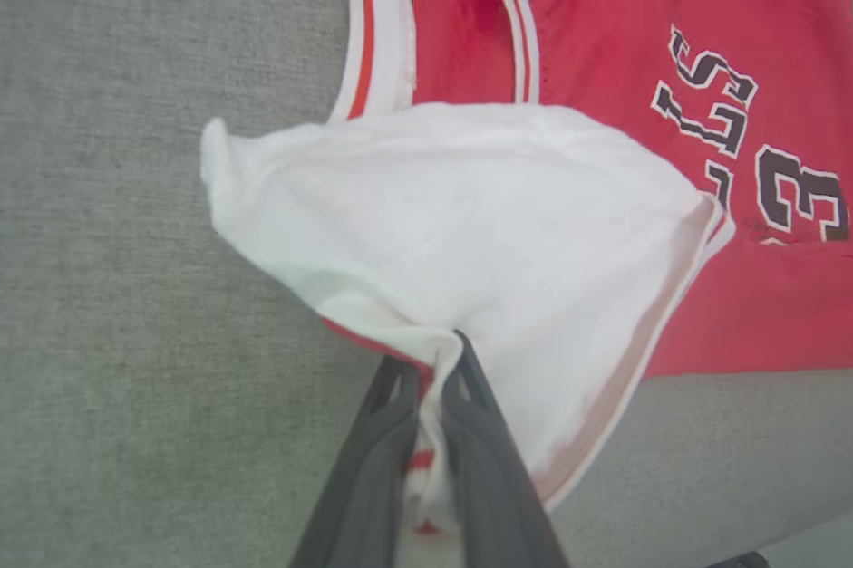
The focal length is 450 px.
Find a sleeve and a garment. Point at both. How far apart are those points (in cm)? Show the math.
Sleeve: at (838, 304), depth ≈ 23.2 cm
Garment: at (765, 89), depth ≈ 23.4 cm
Difference in the image plane ≈ 12.2 cm
Depth difference = 23.4 - 23.2 = 0.2 cm
Straight-line distance = √(difference in the image plane² + depth difference²) = √(12.2² + 0.2²) = 12.2 cm
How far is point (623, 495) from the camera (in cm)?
19.2
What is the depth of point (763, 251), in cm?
21.3
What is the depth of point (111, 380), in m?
0.12
